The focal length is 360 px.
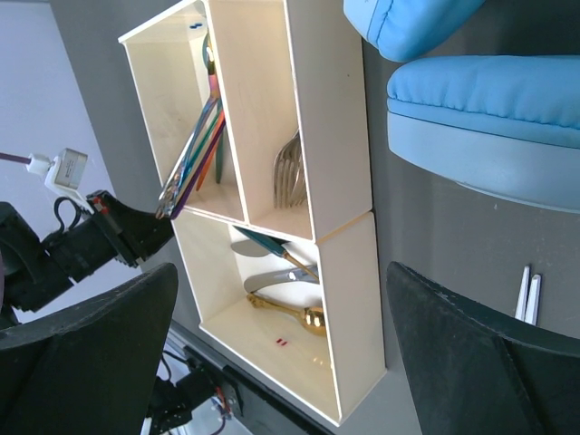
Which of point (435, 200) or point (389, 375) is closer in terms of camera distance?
point (435, 200)

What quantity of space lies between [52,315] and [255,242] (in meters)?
0.320

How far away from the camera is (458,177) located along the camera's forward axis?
0.454 ft

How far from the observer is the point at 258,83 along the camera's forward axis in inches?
10.70

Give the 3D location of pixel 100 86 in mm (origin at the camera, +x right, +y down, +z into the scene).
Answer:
(-328, -231, 607)

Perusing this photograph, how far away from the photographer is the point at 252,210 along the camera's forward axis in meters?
0.286

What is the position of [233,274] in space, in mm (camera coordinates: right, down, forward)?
(-74, 71, 467)

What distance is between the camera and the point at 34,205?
73.2 centimetres

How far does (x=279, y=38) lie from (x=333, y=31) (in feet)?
0.242

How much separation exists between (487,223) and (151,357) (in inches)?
8.09

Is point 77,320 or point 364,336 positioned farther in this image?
point 364,336

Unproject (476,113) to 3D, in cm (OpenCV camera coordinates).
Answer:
(6.5, -3.7, 12.3)

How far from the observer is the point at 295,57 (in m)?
0.200

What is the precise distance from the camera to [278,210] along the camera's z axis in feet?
0.985

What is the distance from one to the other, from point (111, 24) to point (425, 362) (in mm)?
585

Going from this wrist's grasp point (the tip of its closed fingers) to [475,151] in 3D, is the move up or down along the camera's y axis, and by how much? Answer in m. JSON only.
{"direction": "up", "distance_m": 0.045}

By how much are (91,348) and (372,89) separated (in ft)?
0.757

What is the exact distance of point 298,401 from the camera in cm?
49.7

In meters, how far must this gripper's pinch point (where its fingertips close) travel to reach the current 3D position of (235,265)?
0.327

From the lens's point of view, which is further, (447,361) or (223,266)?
(223,266)

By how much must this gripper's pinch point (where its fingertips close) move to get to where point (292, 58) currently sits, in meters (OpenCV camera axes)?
(0.005, -0.111, 0.050)

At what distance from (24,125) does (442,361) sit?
86.4cm

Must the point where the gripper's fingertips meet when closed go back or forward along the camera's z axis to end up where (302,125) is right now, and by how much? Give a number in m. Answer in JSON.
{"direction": "forward", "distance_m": 0.062}

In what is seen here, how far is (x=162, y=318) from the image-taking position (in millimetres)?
131

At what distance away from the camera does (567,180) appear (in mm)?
110

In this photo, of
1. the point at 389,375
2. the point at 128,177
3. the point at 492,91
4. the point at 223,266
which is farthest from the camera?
the point at 128,177

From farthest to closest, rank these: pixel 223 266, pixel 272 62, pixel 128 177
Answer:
pixel 128 177 → pixel 223 266 → pixel 272 62
